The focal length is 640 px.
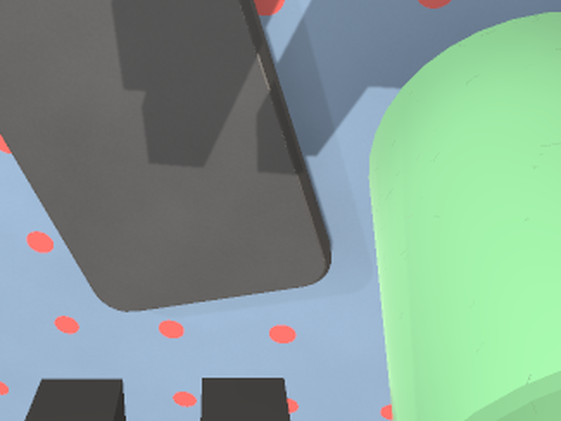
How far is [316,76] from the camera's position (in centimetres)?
15.8

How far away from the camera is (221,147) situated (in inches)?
6.37

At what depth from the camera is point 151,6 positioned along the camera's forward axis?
140 millimetres

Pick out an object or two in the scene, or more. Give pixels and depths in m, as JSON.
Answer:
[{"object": "phone", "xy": [92, 14], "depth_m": 0.142}]

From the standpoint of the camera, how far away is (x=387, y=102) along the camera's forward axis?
16.1 centimetres
